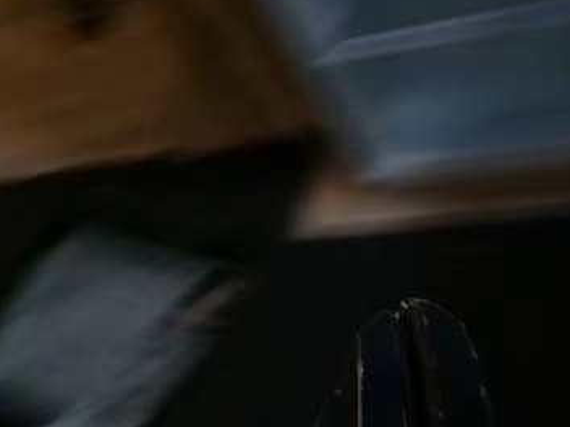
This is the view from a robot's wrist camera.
foreground pick, the point at (303, 18) vs the point at (371, 190):
the point at (303, 18)
distance camera to the point at (319, 83):
71.9 cm
range to the point at (305, 178):
93.4 cm
depth at the point at (405, 424):
7.5 cm
Euclidean distance the point at (305, 178) to the point at (319, 83):
23.5 cm
distance the point at (276, 209) to the point at (303, 18):
32.1 cm
line length the point at (371, 190) to the point at (374, 154):
7.0 cm
depth reading for the point at (374, 154):
80.8 cm
